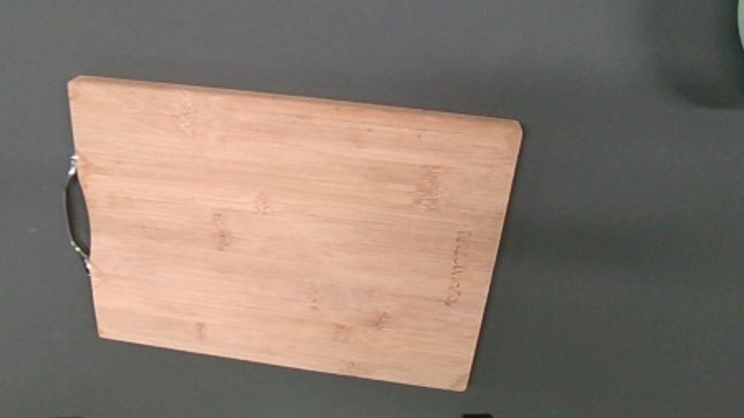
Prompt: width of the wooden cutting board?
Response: 32.4 cm

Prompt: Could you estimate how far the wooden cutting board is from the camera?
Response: 50.0 cm

